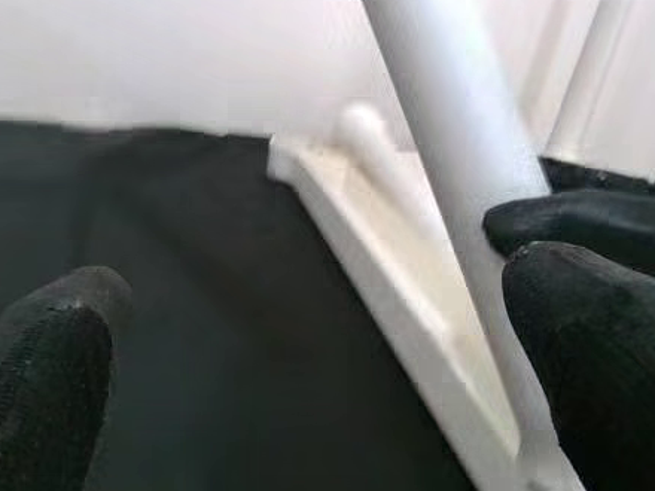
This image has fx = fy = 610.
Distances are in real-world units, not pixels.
Measure how far the spot at pixel (x=192, y=368) and the spot at pixel (x=596, y=116) are from each other. Roughly is fine. Don't use digits. -> Seventy centimetres.
What's the distance from my viewpoint to the spot at pixel (x=377, y=365)? Roughly is fine. Don't use digits. -> Thirty-five centimetres.
Quick one: depth of the spot at pixel (x=192, y=368)? Roughly is fine. Don't use digits. -> Thirty-two centimetres.
Find the distance between the spot at pixel (x=189, y=322) and the camera. Roughly is fine. Don't use digits. -> Thirty-six centimetres.
depth of the spot at pixel (x=286, y=207)
Roughly is fine. Don't use digits. -> Fifty-four centimetres.
